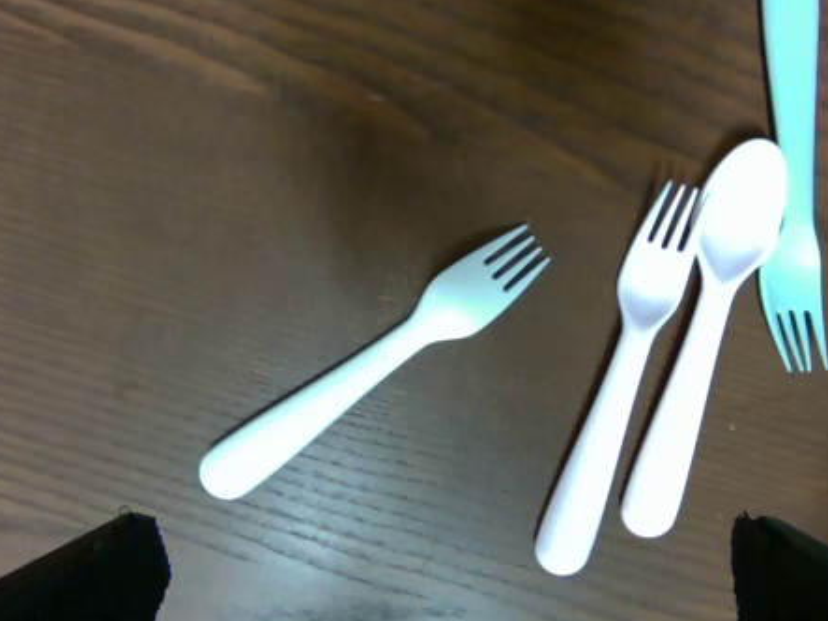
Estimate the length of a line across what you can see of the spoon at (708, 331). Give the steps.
Physical span ≈ 16.0 cm
Endpoints: (656, 536), (759, 139)
Span in the image = √((759 - 656)² + (536 - 139)²) = 410 px
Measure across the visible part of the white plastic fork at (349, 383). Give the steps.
Physical span ≈ 16.0 cm
Endpoints: (207, 491), (535, 245)
Span in the image = √((535 - 207)² + (491 - 245)²) = 410 px
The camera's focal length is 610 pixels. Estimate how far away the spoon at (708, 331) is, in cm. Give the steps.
Depth = focal length × physical span / span in the image = 610 × 16.0 / 410 = 23.8 cm
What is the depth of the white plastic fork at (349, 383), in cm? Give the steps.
Depth = focal length × physical span / span in the image = 610 × 16.0 / 410 = 23.8 cm
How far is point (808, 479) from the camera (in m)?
0.25
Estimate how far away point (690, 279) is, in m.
0.24
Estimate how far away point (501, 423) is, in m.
0.24
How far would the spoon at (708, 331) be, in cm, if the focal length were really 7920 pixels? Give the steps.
Depth = focal length × physical span / span in the image = 7920 × 16.0 / 410 = 309.1 cm
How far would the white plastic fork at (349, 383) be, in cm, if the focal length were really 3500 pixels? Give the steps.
Depth = focal length × physical span / span in the image = 3500 × 16.0 / 410 = 136.6 cm
